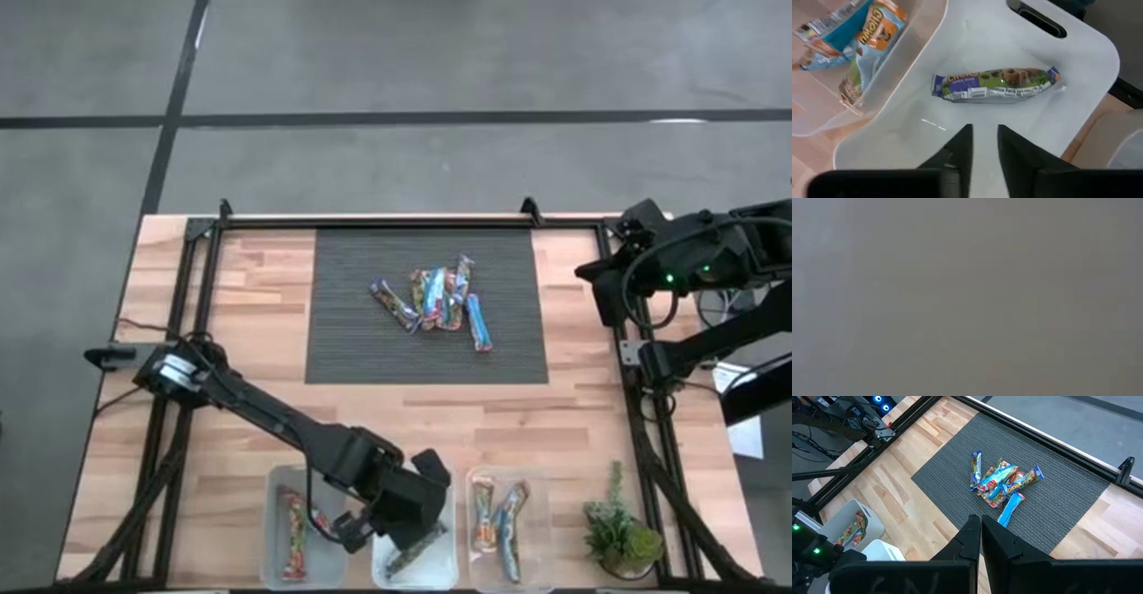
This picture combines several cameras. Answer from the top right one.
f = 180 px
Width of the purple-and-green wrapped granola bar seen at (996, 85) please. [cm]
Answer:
I'd say 3.5 centimeters.
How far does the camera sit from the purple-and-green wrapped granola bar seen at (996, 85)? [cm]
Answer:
Approximately 18.1 centimeters.
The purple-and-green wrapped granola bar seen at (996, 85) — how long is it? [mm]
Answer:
About 129 millimeters.
